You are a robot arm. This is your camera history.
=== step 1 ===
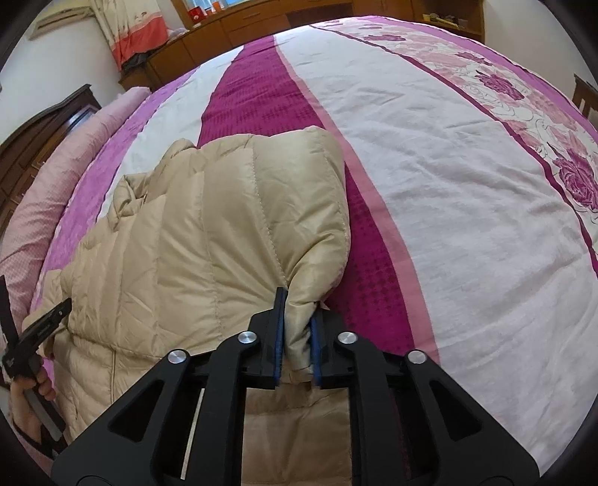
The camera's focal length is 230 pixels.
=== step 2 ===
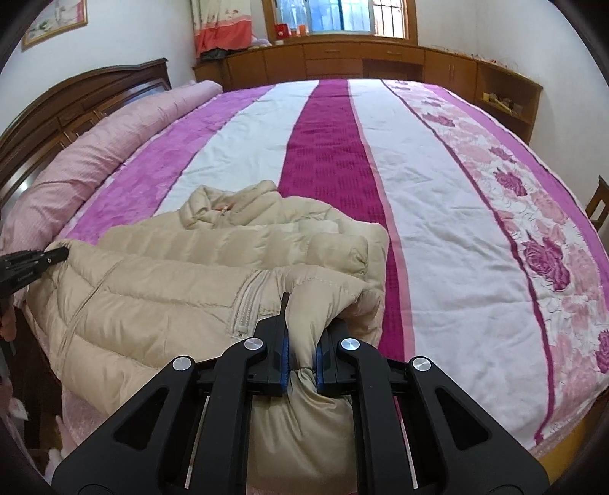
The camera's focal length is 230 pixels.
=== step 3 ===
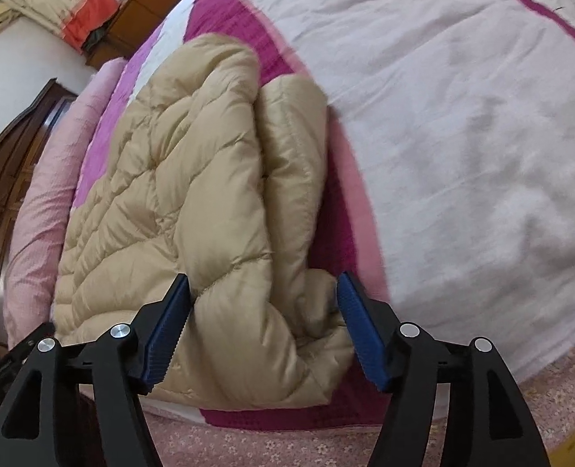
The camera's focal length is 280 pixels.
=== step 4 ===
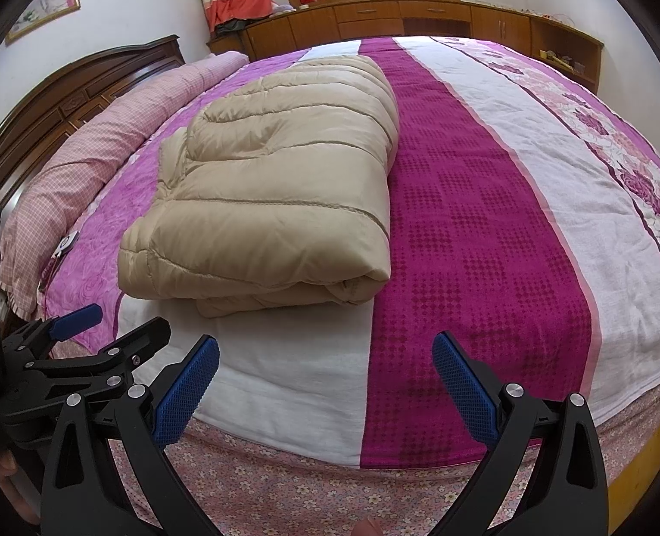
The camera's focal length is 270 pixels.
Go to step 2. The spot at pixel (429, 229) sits 29.5 cm from the camera.
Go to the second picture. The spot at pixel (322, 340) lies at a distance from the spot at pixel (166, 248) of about 25.1 cm.
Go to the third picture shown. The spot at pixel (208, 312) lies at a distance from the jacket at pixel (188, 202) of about 5.9 cm.
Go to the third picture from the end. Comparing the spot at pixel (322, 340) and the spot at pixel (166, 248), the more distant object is the spot at pixel (166, 248).
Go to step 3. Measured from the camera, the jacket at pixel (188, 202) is 13.4 cm away.
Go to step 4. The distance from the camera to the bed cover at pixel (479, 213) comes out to 21.6 cm.
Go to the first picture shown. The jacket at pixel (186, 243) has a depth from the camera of 13.9 cm.
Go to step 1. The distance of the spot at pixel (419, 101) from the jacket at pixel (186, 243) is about 28.2 cm.
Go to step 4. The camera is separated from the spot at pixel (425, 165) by 27.3 cm.
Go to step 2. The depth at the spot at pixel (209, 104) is 117.3 cm.
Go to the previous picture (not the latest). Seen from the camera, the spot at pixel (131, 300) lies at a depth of 14.8 cm.
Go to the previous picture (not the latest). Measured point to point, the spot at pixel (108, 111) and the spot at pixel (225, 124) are 119.7 cm apart.
